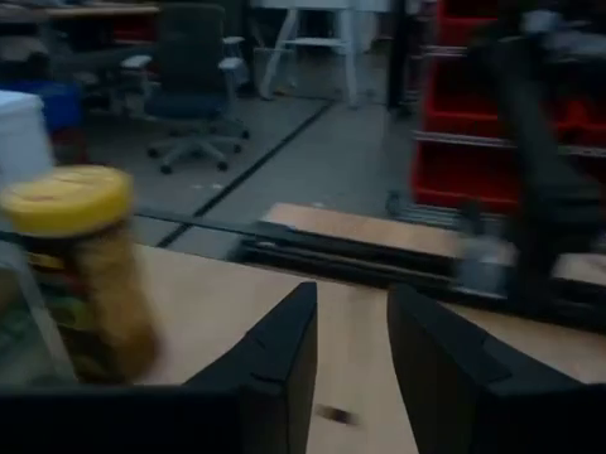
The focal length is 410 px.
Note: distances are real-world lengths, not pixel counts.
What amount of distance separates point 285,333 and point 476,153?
1945 mm

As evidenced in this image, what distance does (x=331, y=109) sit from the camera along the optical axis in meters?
4.509

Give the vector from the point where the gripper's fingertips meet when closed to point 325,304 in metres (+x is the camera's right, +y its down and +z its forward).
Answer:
(0.013, 0.074, 0.385)

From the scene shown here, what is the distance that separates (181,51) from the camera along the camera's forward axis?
2895 millimetres

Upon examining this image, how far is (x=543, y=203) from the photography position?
1.319 ft

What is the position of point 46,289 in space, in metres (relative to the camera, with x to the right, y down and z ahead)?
(-0.118, 0.029, 0.190)

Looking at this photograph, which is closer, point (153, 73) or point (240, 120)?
point (153, 73)

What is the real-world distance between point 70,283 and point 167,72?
3.095m

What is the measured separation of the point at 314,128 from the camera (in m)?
3.900

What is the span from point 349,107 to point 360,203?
7.765 feet

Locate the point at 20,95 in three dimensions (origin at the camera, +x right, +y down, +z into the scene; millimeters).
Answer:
(-1576, -737, 2329)

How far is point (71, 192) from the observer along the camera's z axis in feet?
0.581

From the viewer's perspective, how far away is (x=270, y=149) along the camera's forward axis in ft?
11.085

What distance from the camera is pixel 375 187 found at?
2728mm

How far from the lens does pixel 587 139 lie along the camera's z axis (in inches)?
53.13

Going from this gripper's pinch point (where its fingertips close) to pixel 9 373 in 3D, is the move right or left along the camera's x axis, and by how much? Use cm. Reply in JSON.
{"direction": "left", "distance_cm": 13.5}

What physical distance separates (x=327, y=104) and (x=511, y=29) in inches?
169.32

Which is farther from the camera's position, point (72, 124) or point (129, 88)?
point (129, 88)

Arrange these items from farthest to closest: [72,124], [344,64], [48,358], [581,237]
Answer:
[344,64], [72,124], [581,237], [48,358]

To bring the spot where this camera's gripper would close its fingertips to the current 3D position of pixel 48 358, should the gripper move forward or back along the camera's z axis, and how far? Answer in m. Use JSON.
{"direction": "forward", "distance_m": 0.082}

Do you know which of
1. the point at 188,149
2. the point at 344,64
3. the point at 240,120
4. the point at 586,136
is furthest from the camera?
the point at 344,64

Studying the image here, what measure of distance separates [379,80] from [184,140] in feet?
7.776

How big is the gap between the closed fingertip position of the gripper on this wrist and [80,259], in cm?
14.2

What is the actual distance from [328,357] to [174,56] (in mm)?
2975

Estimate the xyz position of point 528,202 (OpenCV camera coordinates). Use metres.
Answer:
(0.239, -0.026, 0.422)

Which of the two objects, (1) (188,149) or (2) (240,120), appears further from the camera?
(2) (240,120)

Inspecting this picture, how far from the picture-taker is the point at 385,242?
607 mm
